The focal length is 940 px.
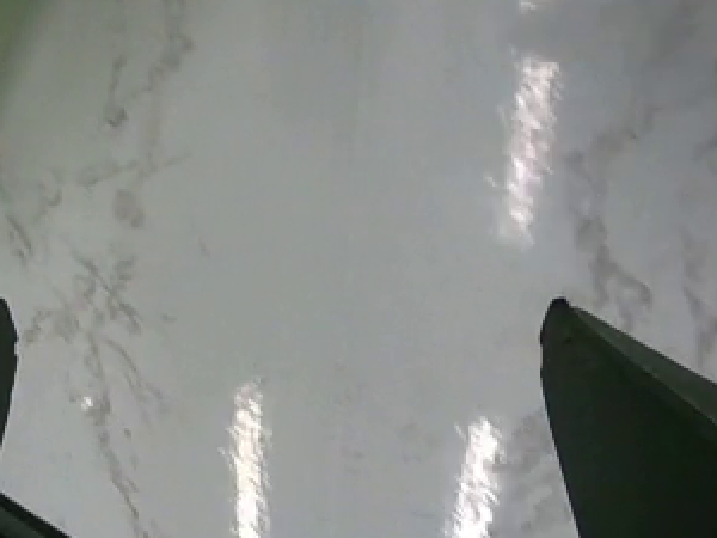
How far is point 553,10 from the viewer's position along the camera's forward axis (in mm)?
195

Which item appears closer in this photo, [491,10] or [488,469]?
[491,10]

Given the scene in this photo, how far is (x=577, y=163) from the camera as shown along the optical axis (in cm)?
20.7

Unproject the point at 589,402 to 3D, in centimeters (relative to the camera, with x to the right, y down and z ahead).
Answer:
(3.1, 1.8, 13.0)

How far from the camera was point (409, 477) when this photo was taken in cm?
27.3

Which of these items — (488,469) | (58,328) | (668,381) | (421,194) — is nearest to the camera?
(668,381)

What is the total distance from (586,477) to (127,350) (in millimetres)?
217

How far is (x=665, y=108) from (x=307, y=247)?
104 mm

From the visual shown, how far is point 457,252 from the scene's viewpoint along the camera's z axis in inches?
9.17

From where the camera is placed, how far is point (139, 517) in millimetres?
357

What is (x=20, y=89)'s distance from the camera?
0.293 m

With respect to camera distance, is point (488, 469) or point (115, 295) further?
point (115, 295)

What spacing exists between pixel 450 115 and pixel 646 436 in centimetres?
12.2

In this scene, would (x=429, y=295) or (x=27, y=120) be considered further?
(x=27, y=120)

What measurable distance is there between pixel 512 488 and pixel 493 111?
104mm

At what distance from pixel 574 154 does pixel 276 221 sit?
0.088m

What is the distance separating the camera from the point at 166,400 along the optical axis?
31.8cm

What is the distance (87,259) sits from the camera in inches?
12.18

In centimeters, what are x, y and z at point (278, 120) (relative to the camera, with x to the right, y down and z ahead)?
(-2.1, -3.9, 24.5)

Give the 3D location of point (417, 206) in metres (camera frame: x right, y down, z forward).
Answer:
(0.014, -0.016, 0.234)

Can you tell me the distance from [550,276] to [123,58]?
5.31 inches

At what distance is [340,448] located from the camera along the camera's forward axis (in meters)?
0.283

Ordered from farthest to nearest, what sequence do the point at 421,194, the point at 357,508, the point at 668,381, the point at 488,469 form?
the point at 357,508, the point at 488,469, the point at 421,194, the point at 668,381
